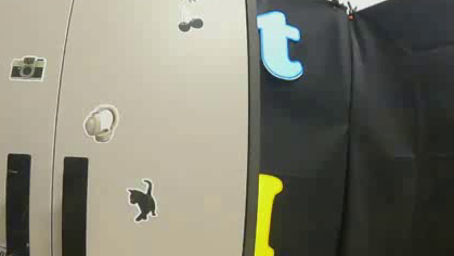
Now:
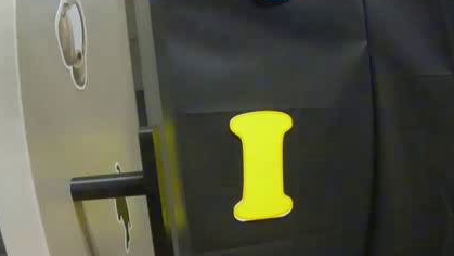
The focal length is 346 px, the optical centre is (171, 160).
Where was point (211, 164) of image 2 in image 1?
hidden
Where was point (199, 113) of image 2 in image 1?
hidden
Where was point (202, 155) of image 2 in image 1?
hidden
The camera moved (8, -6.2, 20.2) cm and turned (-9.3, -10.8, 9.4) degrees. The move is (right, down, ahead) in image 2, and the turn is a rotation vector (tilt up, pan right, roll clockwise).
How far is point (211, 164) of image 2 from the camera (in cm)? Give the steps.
Match in image 1: hidden, so can't triangulate
Depth ≈ 82.1 cm
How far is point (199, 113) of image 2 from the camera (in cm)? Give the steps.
Match in image 1: hidden, so can't triangulate
Depth ≈ 80.3 cm
